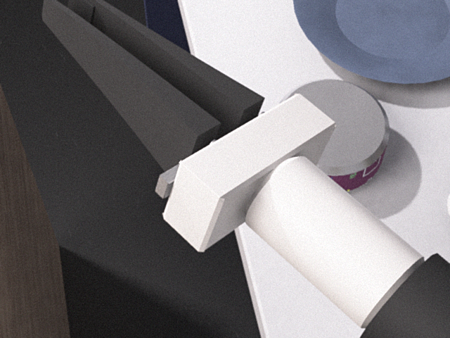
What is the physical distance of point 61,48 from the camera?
159.8 cm

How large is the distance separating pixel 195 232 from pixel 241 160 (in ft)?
0.122

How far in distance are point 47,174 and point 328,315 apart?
95.5 centimetres

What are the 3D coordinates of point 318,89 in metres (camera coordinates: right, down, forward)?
(0.069, -0.059, 0.635)

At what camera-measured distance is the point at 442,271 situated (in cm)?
35.0

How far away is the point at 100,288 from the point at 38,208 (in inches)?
8.58

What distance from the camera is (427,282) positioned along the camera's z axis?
0.344 m

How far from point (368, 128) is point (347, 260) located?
275 mm

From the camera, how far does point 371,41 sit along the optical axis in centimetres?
69.9

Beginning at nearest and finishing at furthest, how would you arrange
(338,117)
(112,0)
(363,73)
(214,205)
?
(214,205)
(338,117)
(363,73)
(112,0)

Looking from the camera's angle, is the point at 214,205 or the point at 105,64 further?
the point at 105,64

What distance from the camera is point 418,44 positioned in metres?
0.698

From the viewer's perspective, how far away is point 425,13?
28.19 inches

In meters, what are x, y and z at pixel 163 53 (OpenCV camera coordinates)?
(-0.030, -0.057, 0.417)

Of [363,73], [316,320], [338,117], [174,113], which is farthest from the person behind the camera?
[363,73]

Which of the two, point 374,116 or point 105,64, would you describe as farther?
point 374,116

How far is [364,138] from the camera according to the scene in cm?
61.2

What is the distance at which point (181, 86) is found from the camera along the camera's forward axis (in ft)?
1.373

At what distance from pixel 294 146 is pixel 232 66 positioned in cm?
31.4

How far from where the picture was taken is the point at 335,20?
71.0 centimetres

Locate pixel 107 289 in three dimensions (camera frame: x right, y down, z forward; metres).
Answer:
(-0.185, 0.189, 1.344)

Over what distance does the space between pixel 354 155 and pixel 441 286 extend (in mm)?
267
